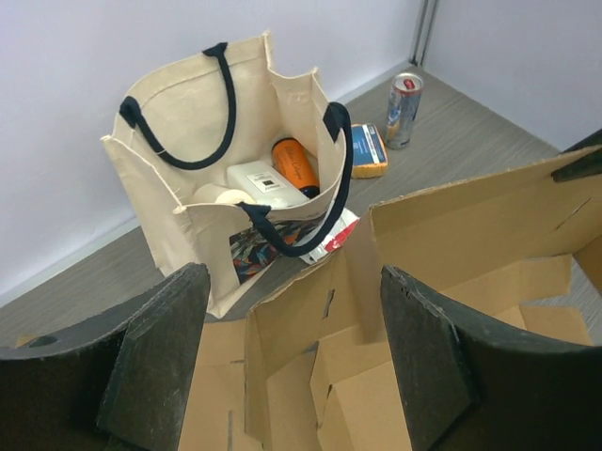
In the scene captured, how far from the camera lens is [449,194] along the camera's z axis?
0.200 m

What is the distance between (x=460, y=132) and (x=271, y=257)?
0.466m

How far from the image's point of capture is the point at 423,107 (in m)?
0.778

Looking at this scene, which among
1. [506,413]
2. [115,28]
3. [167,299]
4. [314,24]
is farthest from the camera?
[314,24]

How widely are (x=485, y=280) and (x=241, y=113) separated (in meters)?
0.413

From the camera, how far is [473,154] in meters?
0.699

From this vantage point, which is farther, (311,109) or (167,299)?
(311,109)

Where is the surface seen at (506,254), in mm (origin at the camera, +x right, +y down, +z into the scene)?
(203, 27, 364)

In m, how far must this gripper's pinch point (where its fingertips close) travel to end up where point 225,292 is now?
0.405

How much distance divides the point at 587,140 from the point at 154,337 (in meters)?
0.241

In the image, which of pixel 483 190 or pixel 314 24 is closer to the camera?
pixel 483 190

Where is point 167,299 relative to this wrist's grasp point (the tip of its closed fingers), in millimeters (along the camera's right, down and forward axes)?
(-34, 2, -46)

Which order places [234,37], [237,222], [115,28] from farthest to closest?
[234,37]
[115,28]
[237,222]

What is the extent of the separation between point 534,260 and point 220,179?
480mm

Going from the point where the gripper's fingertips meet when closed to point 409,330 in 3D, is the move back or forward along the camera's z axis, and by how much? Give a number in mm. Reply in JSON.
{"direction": "back", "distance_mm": 39}

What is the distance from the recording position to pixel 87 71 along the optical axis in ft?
1.560

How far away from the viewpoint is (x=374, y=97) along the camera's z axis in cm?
80.6

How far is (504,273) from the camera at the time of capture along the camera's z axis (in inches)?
16.62

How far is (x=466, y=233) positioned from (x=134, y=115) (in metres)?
0.399

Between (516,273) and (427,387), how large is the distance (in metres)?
0.397

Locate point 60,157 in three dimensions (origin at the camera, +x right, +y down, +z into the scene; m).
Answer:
(-0.345, -0.100, 0.523)

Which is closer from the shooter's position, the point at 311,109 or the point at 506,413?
the point at 506,413

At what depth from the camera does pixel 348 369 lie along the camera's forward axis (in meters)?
0.406

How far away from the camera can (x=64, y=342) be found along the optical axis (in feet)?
0.229

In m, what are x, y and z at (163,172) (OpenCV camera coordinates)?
(-0.191, -0.076, 0.509)

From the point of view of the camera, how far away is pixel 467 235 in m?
0.273

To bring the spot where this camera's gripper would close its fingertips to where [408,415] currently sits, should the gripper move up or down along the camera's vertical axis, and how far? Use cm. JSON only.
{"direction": "down", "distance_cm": 3.9}
